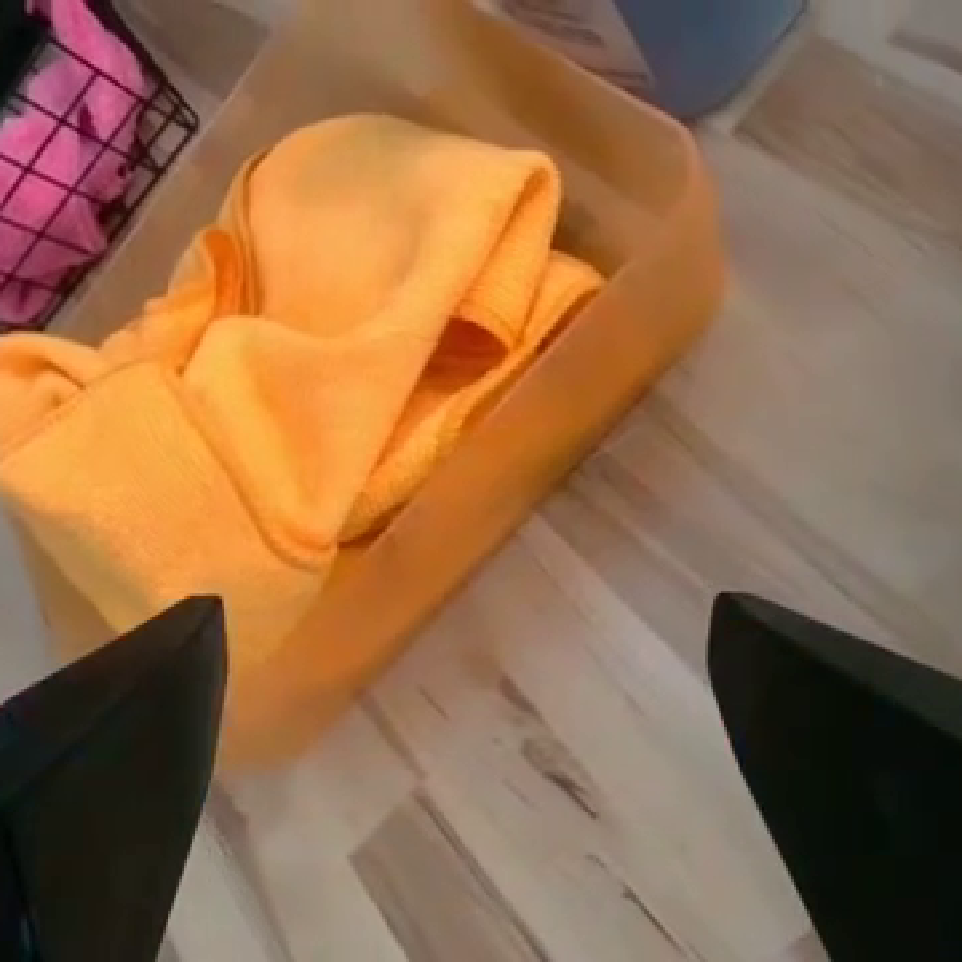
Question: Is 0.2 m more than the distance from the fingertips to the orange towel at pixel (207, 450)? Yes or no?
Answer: Yes.

